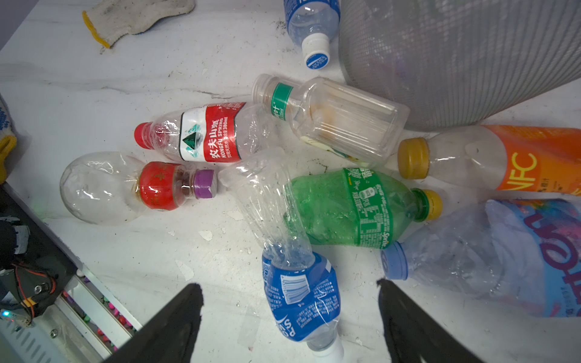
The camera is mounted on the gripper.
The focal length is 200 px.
The scene depth at point <357, 31> is 19.0 cm.
In this image, point <101, 250> is behind point <478, 81> by roughly 12.1 cm.
The camera's distance to point <215, 231> is greater than its distance to point <453, 147> by 5.7 cm.
From the viewpoint of this photo, point <256, 22> is 28.8 cm away.
The z-distance from the camera to point <57, 325> is 25.7 cm.
